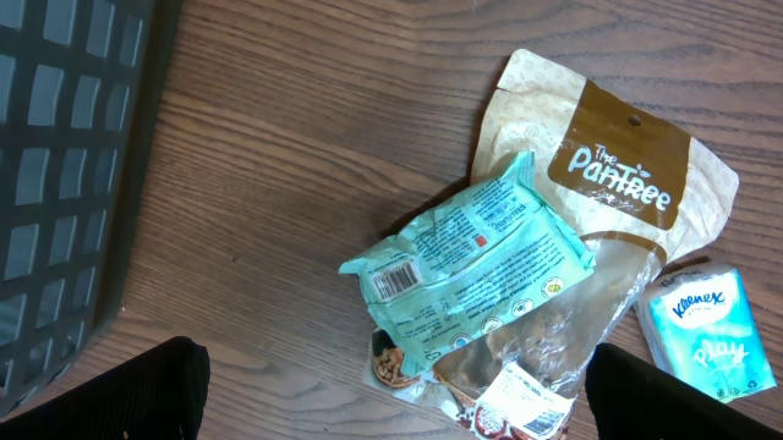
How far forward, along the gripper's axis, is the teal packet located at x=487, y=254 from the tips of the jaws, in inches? 4.5 in
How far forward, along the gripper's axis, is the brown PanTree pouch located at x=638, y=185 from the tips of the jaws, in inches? 4.8 in
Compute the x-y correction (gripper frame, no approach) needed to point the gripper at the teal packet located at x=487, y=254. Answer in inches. 2.0 in right, 1.5 in down
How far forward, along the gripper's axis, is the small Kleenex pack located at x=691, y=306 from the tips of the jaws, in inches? 4.2 in
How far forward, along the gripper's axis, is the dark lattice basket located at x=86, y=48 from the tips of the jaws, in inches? 5.1 in
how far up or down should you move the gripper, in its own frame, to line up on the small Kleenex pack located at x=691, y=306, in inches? 2.7 in down
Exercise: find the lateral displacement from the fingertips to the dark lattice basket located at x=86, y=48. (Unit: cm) 14.3 cm left
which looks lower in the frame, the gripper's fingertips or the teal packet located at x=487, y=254 the gripper's fingertips
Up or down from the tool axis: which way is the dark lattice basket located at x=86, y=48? up
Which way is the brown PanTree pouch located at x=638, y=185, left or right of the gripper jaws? right
